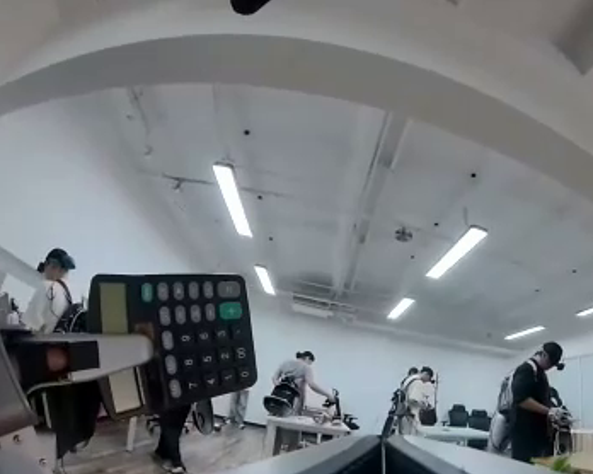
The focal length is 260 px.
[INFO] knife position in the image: not in this picture
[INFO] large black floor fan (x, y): not in the image
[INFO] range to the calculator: 0.22 metres
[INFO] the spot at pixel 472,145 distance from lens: 2.30 metres
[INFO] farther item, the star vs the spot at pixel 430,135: no star visible
